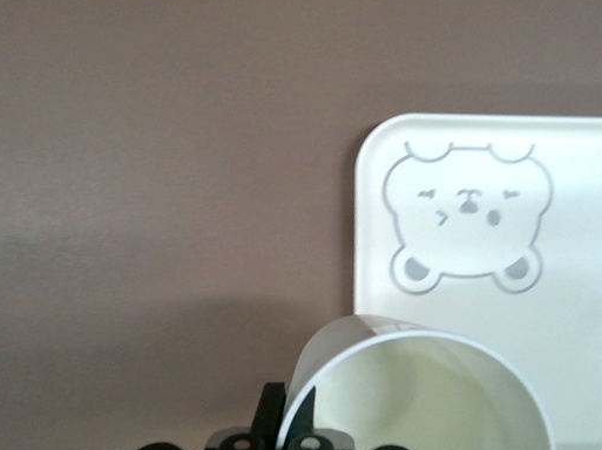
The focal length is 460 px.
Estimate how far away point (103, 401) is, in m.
0.267
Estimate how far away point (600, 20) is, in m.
0.271
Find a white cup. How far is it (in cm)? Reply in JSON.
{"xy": [431, 393], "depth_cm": 19.0}
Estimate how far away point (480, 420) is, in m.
0.166
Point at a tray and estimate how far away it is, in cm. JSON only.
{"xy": [527, 237], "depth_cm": 27.4}
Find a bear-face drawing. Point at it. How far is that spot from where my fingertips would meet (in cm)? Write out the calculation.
Where the fingertips would meet: pixel (287, 426), depth ≈ 16.4 cm
Bear-face drawing: pixel (467, 208), depth ≈ 27.0 cm
Forward = object depth − fingertip depth = 27.0 − 16.4 = 10.6 cm
Right of the fingertips ≈ 10.1 cm
Down from the fingertips ≈ -9.0 cm
Total distance = √(forward² + right² + down²) = √(10.6² + 10.1² + (-9.0)²) = 17.2 cm
